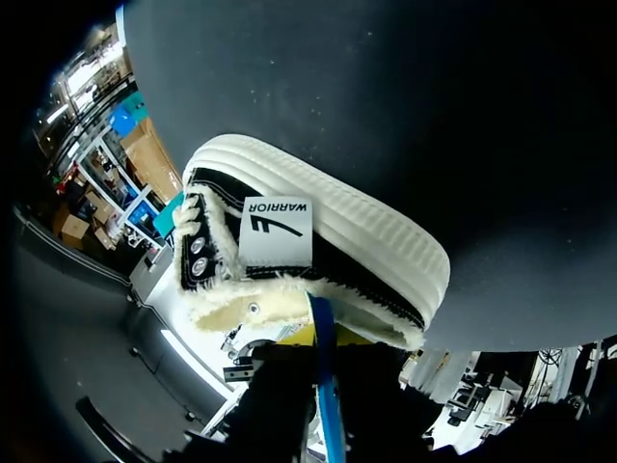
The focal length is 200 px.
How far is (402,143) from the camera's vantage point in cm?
7.1

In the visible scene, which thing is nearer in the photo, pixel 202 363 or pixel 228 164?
pixel 228 164

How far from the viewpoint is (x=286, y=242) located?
0.10 metres

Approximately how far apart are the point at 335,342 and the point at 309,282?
1.23 inches

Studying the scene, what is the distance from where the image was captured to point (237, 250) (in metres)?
0.10

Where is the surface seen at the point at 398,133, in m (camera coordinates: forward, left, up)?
(0.068, -0.031, 0.045)

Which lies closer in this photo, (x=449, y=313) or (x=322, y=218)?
(x=322, y=218)

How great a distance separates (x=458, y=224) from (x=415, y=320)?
5.2 centimetres

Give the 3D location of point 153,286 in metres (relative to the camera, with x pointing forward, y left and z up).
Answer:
(2.532, 2.865, -0.701)

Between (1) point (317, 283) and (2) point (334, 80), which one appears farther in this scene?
(1) point (317, 283)

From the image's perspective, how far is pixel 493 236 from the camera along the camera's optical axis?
0.07 metres

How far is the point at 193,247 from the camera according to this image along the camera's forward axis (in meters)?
0.11

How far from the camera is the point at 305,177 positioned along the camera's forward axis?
0.371 feet

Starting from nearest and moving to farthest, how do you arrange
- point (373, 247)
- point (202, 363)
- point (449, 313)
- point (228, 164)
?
point (373, 247) → point (228, 164) → point (449, 313) → point (202, 363)

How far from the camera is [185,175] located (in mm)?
142

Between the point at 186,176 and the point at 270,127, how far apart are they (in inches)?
3.64

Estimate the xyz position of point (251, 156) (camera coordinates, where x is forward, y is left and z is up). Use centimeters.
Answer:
(12.2, 4.7, 6.0)

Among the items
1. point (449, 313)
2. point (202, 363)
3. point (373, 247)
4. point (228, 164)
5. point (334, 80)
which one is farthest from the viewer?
point (202, 363)

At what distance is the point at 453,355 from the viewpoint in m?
1.04

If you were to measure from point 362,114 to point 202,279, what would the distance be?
0.12 m

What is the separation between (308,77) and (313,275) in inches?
3.67

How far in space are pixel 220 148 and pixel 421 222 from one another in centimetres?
14.7

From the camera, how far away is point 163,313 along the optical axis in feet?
8.29
